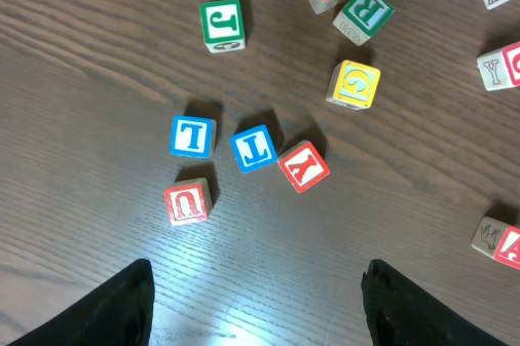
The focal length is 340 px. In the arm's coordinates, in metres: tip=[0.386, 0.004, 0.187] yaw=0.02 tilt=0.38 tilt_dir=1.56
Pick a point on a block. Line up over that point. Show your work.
Block: at (220, 12)
Going straight down, the gripper lands at: (251, 182)
Error right in the picture ~ -0.025 m
Error up in the picture ~ 0.132 m
Picture right, in the arm's axes = (cos(yaw), sin(yaw)) = (cos(0.02), sin(0.02)) = (1.000, 0.020)
Picture up, in the arm's axes = (-sin(yaw), cos(yaw)) = (-0.020, 1.000)
Move = error right * picture right + error up * picture up = -0.025 * (1.000, 0.020) + 0.132 * (-0.020, 1.000) = (-0.028, 0.132) m
Target = tip + move = (0.386, 0.004) + (-0.028, 0.132) = (0.358, 0.136) m
Length of the move = sqrt((-0.028)**2 + 0.132**2) = 0.135 m
Lined up to begin with (within 0.02 m)? 0.135 >= 0.02, so no
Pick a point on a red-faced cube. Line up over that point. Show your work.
Red-faced cube: at (188, 193)
Going straight down, the gripper lands at: (251, 182)
Error right in the picture ~ -0.050 m
Error up in the picture ~ -0.005 m
Picture right, in the arm's axes = (cos(yaw), sin(yaw)) = (cos(0.02), sin(0.02)) = (1.000, 0.020)
Picture up, in the arm's axes = (-sin(yaw), cos(yaw)) = (-0.020, 1.000)
Move = error right * picture right + error up * picture up = -0.050 * (1.000, 0.020) + (-0.005) * (-0.020, 1.000) = (-0.050, -0.006) m
Target = tip + move = (0.386, 0.004) + (-0.050, -0.006) = (0.336, -0.002) m
Length of the move = sqrt((-0.050)**2 + (-0.006)**2) = 0.050 m
Lined up to begin with (within 0.02 m)? 0.050 >= 0.02, so no
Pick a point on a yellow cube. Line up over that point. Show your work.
Yellow cube: at (355, 77)
Going straight down, the gripper lands at: (251, 182)
Error right in the picture ~ 0.076 m
Error up in the picture ~ 0.086 m
Picture right, in the arm's axes = (cos(yaw), sin(yaw)) = (cos(0.02), sin(0.02)) = (1.000, 0.020)
Picture up, in the arm's axes = (-sin(yaw), cos(yaw)) = (-0.020, 1.000)
Move = error right * picture right + error up * picture up = 0.076 * (1.000, 0.020) + 0.086 * (-0.020, 1.000) = (0.074, 0.088) m
Target = tip + move = (0.386, 0.004) + (0.074, 0.088) = (0.460, 0.092) m
Length of the move = sqrt(0.074**2 + 0.088**2) = 0.115 m
Lined up to begin with (within 0.02 m)? 0.115 >= 0.02, so no
